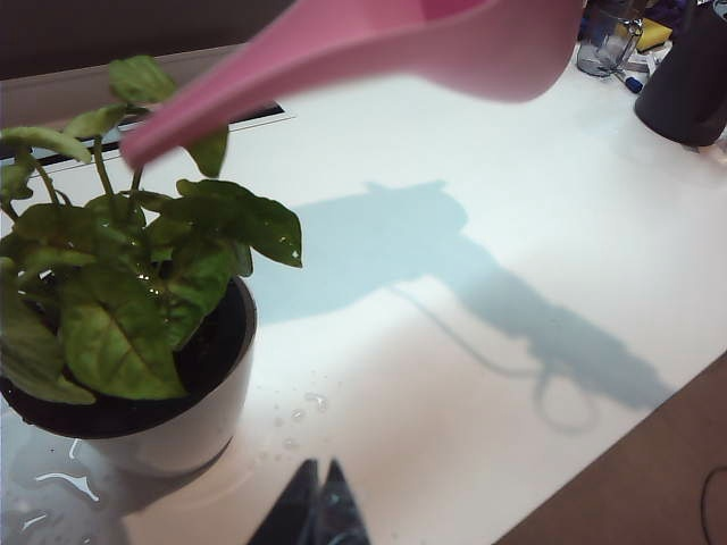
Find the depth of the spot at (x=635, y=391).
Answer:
about 0.477 m
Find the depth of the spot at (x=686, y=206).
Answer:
about 0.694 m
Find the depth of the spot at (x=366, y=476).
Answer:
about 0.391 m
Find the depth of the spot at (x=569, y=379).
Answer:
about 0.476 m
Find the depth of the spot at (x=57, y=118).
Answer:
about 0.654 m
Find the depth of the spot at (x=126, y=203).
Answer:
about 0.243 m
